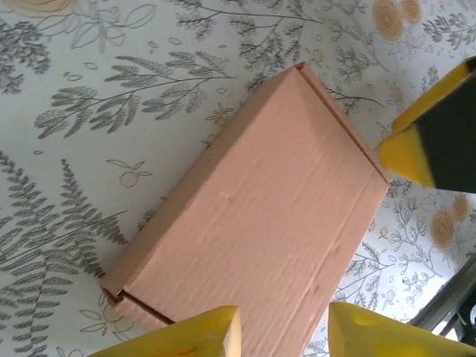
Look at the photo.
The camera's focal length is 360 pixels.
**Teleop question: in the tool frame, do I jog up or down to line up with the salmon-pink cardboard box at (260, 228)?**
Down

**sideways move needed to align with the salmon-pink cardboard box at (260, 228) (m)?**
0.011 meters left

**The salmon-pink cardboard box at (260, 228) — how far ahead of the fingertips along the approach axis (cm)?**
Around 8.2 centimeters

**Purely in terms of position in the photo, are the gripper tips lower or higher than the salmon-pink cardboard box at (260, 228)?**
Lower

